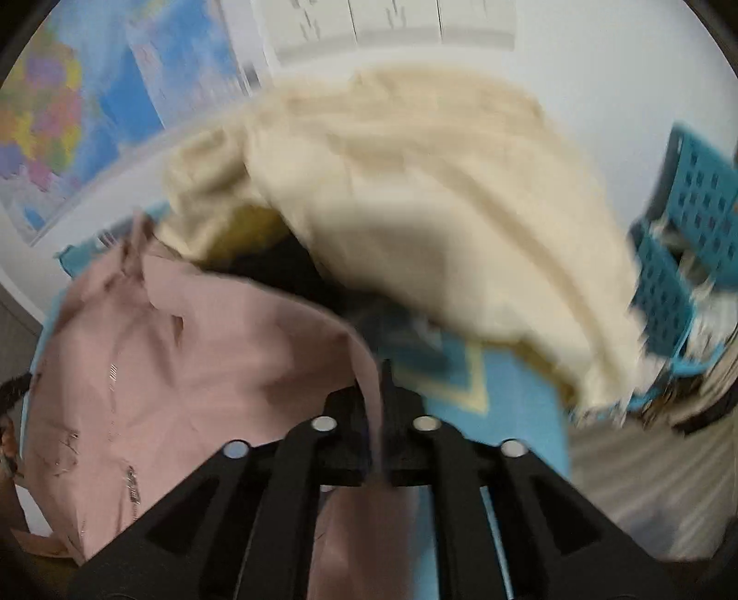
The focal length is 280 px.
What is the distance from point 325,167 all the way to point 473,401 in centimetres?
18.2

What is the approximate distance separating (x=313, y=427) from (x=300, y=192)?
132 mm

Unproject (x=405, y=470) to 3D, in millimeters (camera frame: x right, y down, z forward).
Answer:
(9, 44, 63)

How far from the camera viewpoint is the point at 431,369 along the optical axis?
0.645 feet

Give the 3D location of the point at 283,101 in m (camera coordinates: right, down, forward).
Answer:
(-0.081, -0.185, 0.212)

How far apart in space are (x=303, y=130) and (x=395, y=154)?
0.065 m

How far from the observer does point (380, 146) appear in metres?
0.152

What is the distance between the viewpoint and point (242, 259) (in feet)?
0.716

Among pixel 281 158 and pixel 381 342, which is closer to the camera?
pixel 281 158

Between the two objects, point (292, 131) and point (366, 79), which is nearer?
point (292, 131)

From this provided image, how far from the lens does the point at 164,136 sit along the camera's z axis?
237 mm

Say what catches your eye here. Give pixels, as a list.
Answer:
- teal plastic basket [692, 240]

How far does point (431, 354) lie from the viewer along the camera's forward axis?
20.2 centimetres

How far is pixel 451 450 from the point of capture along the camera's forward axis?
0.203ft

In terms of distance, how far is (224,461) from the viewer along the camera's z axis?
0.057m

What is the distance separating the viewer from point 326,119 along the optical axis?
0.541 ft

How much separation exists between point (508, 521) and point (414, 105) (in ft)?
0.755
